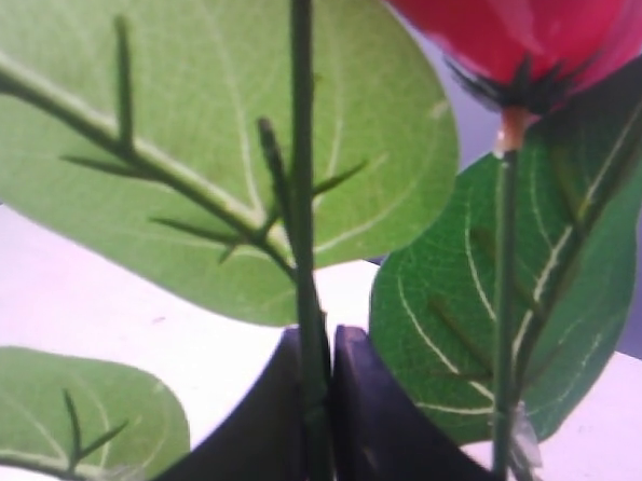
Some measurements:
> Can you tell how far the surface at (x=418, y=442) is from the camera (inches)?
2.9 inches or so.
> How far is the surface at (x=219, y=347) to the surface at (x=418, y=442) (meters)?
I'd say 0.376 meters.
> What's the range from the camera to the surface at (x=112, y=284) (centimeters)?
The camera is 53.6 centimeters from the surface at (x=112, y=284).
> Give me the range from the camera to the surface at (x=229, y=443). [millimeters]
Estimated at 73 millimeters.
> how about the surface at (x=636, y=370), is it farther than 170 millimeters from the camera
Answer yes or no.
Yes.
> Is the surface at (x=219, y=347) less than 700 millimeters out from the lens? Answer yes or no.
Yes.
